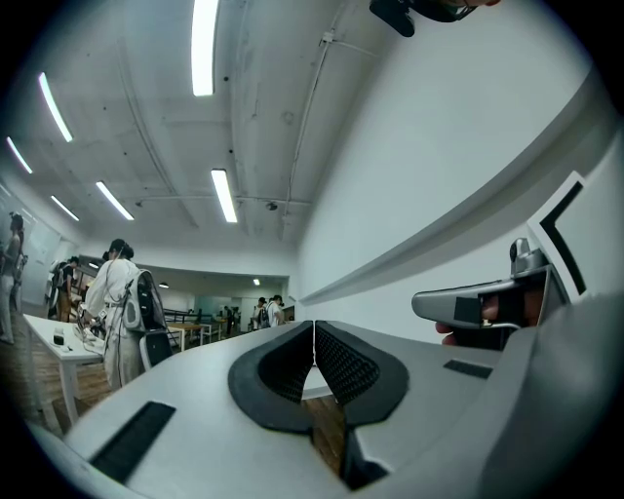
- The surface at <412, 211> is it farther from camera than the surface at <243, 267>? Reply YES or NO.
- NO
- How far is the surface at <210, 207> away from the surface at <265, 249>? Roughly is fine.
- 170 centimetres
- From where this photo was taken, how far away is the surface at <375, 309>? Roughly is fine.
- 106 centimetres
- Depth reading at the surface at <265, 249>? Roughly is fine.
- 374 centimetres
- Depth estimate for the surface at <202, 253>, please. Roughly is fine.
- 321 centimetres
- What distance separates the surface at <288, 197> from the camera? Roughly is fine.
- 238 centimetres
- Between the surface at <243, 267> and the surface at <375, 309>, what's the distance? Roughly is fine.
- 321 centimetres
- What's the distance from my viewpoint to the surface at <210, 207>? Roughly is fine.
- 287 centimetres
